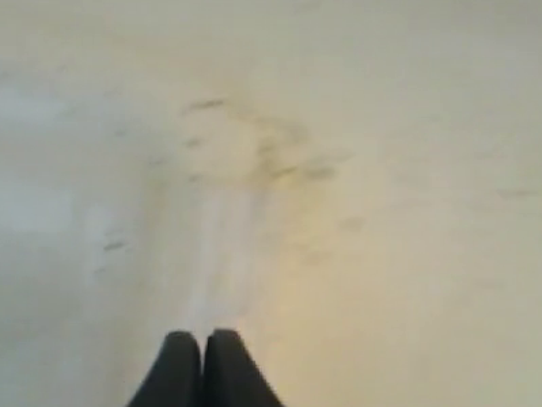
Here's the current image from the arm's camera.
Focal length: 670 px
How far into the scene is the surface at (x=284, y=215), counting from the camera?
Around 153 millimetres.

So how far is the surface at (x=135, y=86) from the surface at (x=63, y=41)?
I get 18 millimetres.

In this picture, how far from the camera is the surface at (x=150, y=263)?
About 150 millimetres.

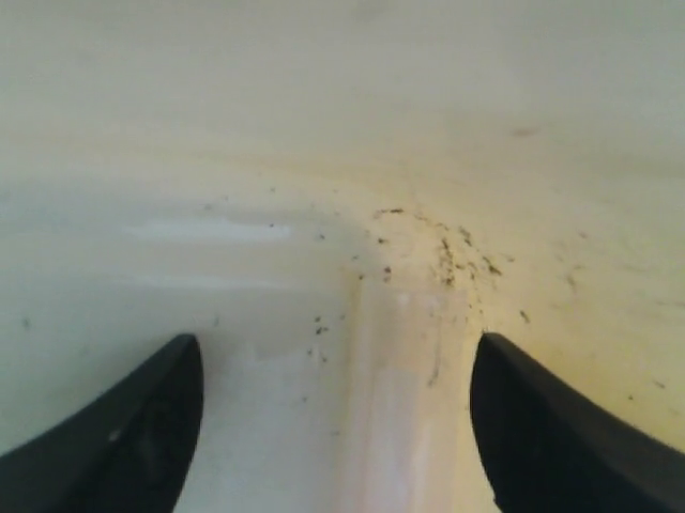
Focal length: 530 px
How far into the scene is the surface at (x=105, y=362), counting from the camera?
Around 117 millimetres.

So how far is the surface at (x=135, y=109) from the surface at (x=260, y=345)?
I get 61 millimetres.

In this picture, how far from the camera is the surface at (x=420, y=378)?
About 143 millimetres.

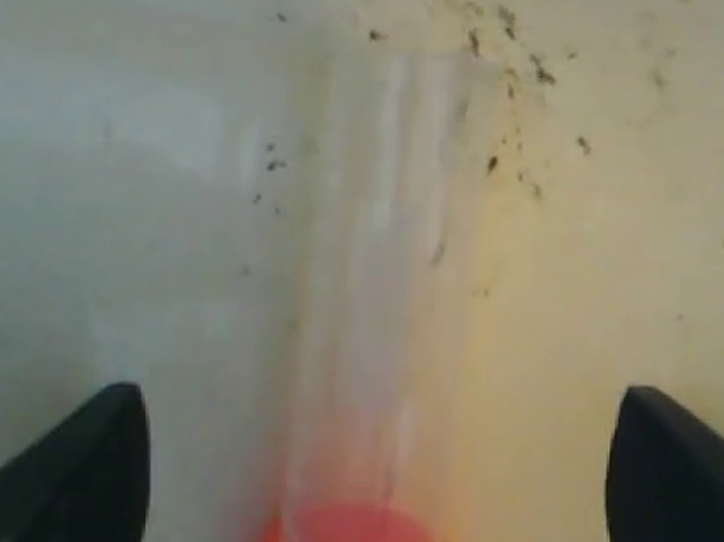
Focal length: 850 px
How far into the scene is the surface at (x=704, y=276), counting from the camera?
Around 116 millimetres.

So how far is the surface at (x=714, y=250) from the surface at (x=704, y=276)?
I get 4 millimetres.

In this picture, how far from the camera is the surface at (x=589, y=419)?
About 137 millimetres.

